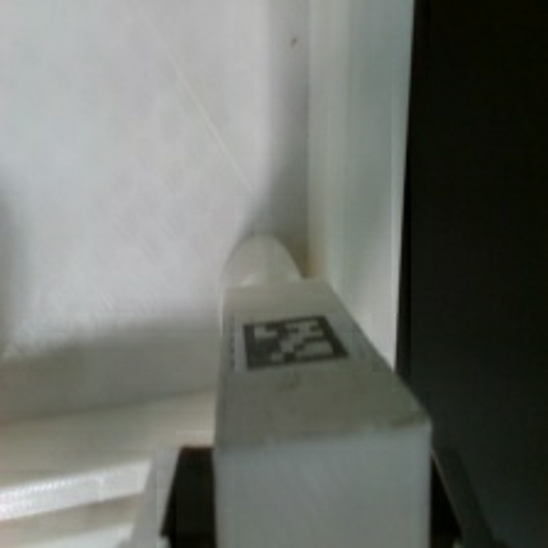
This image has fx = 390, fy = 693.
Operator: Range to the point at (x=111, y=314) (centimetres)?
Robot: 14.7 cm.
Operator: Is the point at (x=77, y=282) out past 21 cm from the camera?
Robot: No
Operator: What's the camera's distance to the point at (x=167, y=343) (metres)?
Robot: I'd estimate 0.152 m.
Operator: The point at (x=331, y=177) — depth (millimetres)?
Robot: Estimated at 126 mm.
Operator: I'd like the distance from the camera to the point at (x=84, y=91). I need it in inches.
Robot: 5.2 in or so.
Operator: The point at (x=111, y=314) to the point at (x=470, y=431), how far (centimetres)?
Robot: I'd say 16.6 cm.
